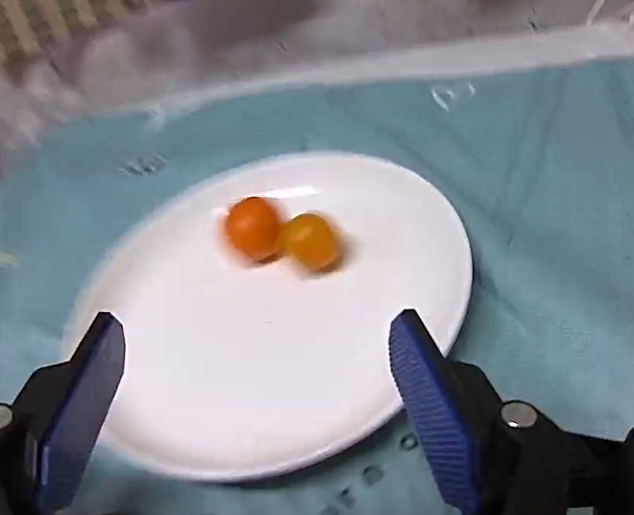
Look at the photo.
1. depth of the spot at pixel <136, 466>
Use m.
0.251 meters
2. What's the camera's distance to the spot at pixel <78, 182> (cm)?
52.7 centimeters
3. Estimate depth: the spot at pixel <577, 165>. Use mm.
312 millimeters
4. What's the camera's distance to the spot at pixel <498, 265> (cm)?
27.6 centimeters
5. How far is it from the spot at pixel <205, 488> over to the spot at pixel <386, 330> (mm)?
132 millimeters
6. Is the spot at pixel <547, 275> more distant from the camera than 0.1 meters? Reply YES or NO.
YES
